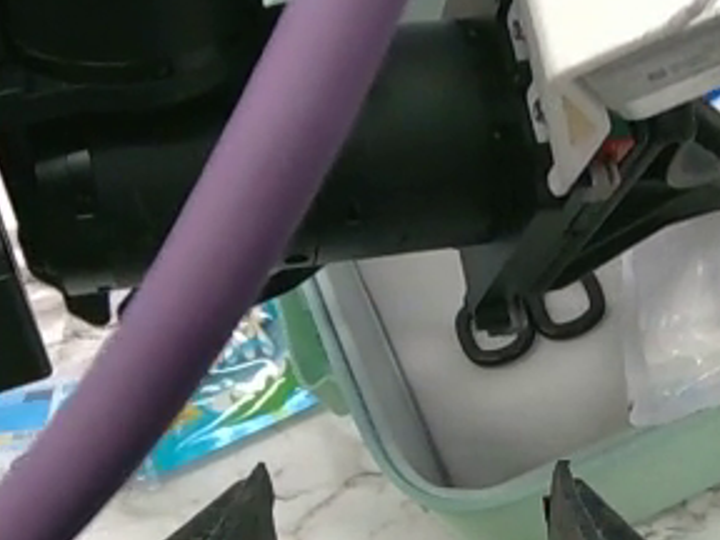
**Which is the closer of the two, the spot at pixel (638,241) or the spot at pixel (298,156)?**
The spot at pixel (298,156)

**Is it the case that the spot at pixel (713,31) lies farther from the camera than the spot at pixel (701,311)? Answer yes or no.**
No

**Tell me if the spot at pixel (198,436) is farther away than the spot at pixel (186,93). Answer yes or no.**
Yes

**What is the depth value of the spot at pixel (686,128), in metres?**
Approximately 0.205 m

